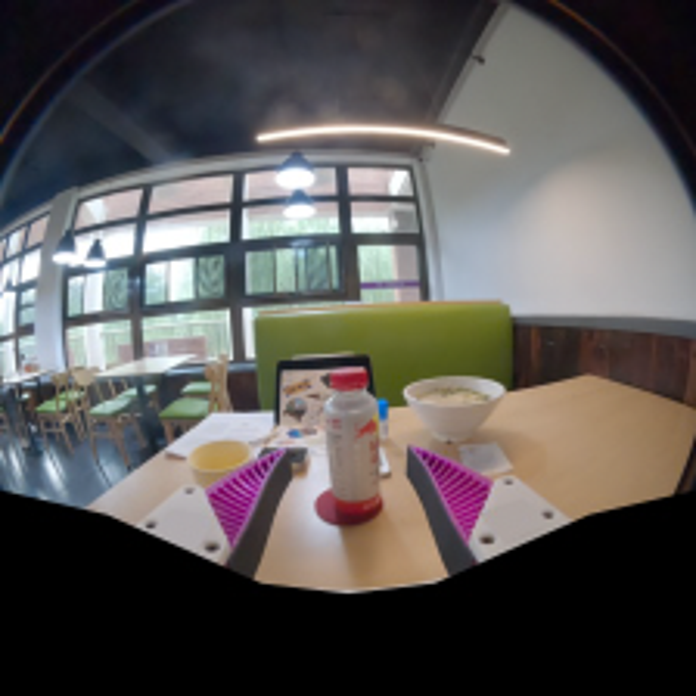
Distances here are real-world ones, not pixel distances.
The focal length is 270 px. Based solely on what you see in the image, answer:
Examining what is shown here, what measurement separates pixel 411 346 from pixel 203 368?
236.6cm

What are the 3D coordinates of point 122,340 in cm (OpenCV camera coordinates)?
(-282.4, -7.8, 246.6)

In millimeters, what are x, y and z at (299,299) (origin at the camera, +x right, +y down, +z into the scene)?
(-556, -520, 2967)

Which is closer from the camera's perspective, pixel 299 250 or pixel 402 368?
pixel 402 368

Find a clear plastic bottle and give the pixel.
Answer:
[352,452]

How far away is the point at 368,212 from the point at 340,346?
7.638ft

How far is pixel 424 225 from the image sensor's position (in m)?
2.82

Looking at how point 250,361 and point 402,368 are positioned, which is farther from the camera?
point 250,361

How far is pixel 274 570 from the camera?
7.46 inches

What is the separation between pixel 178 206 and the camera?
2.50 m

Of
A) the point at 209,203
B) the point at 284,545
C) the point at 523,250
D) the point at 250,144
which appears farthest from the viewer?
the point at 209,203

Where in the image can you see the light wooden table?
(591, 436)

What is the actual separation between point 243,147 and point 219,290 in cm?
176.5

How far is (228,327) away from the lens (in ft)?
9.43

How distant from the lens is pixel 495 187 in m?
1.35

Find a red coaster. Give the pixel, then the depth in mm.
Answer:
(349, 504), 273 mm

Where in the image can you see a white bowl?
[452,405]

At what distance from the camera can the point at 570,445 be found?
33.6cm

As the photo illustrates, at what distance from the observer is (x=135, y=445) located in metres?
1.90

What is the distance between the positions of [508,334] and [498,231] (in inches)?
28.15

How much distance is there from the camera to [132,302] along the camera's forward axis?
2454 millimetres
